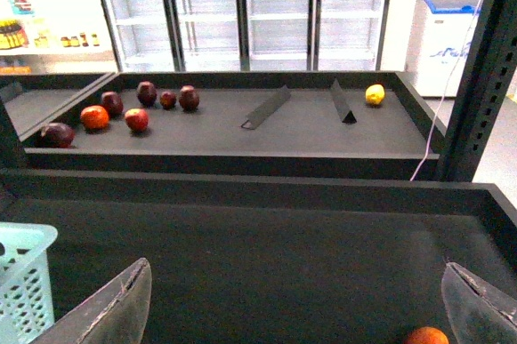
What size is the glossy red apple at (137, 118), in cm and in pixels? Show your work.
True size: about 7.4 cm
Edge pixels: (137, 108), (137, 132)
Size in the image = 132 - 108 = 24 px
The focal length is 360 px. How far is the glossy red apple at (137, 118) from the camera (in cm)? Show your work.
Depth = focal length * true size / size in the image = 360 * 7.4 / 24 = 111.0 cm
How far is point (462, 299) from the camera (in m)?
0.091
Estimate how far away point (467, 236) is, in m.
0.716
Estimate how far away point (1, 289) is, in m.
0.389
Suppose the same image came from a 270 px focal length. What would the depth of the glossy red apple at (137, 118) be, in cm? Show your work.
Depth = focal length * true size / size in the image = 270 * 7.4 / 24 = 83.2 cm
